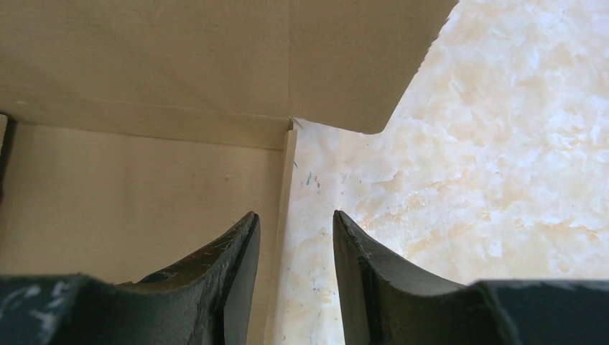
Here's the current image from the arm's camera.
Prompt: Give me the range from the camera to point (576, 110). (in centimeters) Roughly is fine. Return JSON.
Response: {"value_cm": 28}

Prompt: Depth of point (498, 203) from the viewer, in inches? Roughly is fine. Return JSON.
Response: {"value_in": 10}

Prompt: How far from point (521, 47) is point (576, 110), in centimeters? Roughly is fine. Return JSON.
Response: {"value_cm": 7}

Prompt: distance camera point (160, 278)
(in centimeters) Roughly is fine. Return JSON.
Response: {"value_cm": 7}

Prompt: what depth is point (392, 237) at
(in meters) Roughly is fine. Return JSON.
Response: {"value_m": 0.25}

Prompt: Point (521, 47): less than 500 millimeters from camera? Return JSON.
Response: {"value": true}

